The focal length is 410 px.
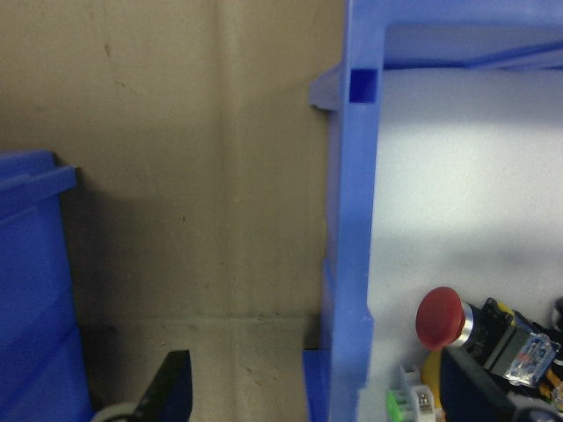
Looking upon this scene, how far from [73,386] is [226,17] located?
0.263 metres

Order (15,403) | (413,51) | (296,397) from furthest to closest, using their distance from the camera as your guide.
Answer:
(296,397)
(15,403)
(413,51)

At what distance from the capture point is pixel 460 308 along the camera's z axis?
23.3 cm

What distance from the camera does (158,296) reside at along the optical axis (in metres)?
0.285

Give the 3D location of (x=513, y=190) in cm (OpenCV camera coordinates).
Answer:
(13.7, -1.2, 24.4)

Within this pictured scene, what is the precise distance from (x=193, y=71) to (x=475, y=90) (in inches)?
6.49

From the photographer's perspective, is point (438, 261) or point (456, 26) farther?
point (438, 261)

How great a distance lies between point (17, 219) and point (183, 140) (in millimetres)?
101

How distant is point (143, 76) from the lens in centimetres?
24.7

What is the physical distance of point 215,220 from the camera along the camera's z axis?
27.1cm

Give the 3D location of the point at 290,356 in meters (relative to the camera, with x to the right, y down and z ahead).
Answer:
(0.004, 0.107, 0.299)

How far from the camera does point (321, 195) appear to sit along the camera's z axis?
0.877ft

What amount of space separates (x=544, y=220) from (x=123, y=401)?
318 millimetres

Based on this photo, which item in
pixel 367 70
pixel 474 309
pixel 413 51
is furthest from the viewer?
pixel 474 309

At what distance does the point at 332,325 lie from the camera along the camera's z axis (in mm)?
146

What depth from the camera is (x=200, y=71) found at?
246 millimetres

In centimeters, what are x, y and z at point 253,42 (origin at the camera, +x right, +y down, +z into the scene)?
(-1.9, -10.0, 24.3)

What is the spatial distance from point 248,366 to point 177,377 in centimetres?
18.4

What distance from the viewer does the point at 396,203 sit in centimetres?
24.5

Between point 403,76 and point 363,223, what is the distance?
5.08 inches

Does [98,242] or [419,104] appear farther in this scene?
[98,242]

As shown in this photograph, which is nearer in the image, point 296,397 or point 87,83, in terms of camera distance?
point 87,83

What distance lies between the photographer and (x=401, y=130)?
23.4cm
